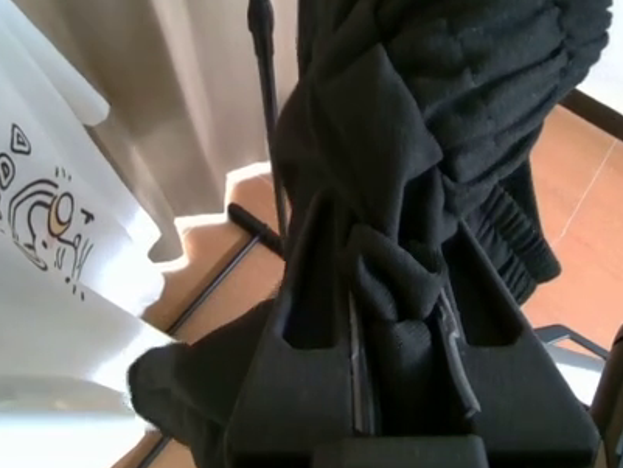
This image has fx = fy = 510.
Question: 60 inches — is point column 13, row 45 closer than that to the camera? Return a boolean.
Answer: true

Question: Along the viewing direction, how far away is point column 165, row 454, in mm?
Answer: 1203 millimeters

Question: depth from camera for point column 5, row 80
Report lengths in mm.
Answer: 535 millimeters

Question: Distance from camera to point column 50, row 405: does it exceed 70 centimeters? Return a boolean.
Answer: false

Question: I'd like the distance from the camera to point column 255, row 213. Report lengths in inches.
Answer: 59.0 inches

